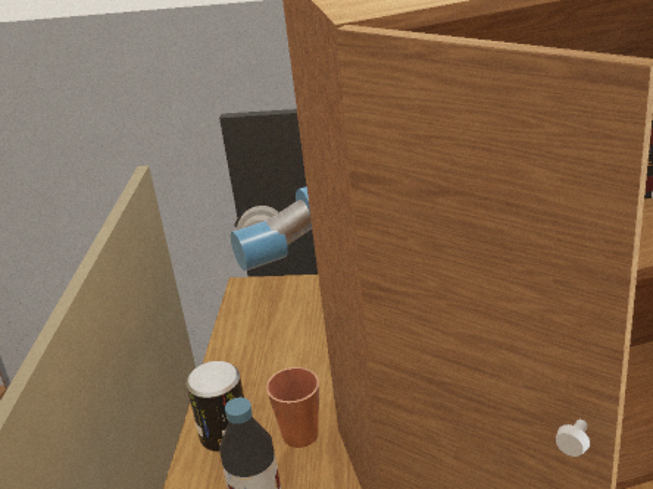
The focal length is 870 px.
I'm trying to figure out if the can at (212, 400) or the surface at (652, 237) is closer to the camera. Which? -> the surface at (652, 237)
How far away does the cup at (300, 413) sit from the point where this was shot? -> about 1168 millimetres
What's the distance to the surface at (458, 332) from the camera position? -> about 779 millimetres
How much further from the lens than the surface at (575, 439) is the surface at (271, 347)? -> about 687 millimetres
